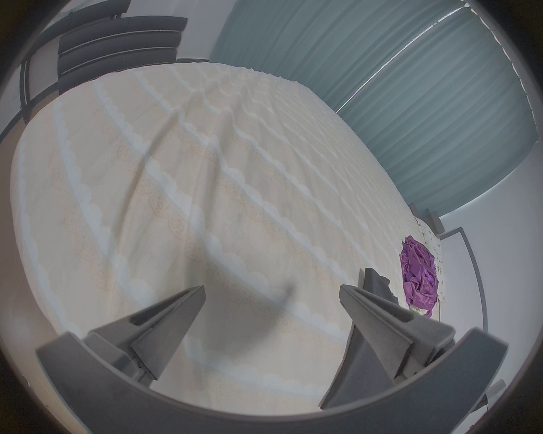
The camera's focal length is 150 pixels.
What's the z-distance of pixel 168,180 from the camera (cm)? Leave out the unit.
12.1
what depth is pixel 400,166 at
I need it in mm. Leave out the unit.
1142
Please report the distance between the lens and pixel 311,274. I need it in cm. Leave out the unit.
16.4
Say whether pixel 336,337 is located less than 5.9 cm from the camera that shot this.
No
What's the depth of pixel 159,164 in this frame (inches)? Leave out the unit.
4.8
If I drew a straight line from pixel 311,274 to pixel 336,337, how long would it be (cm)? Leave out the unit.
9.1
